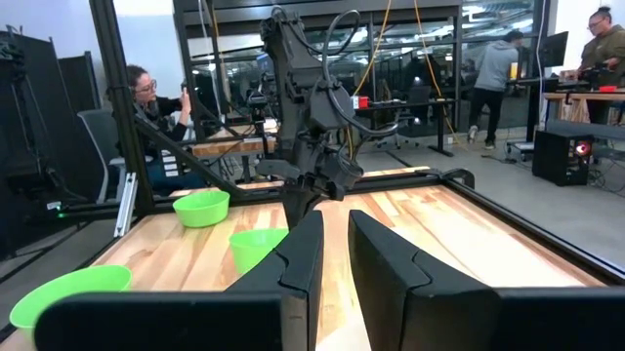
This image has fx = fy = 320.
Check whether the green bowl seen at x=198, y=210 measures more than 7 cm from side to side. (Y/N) Y
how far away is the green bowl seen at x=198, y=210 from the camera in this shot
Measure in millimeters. About 642 mm.
